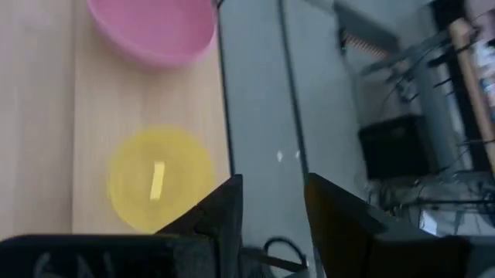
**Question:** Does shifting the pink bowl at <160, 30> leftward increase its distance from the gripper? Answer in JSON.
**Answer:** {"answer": true}

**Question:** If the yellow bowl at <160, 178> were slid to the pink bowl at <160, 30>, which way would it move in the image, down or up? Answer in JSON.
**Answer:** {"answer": "up"}

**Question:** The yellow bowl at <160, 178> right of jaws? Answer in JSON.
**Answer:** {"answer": false}

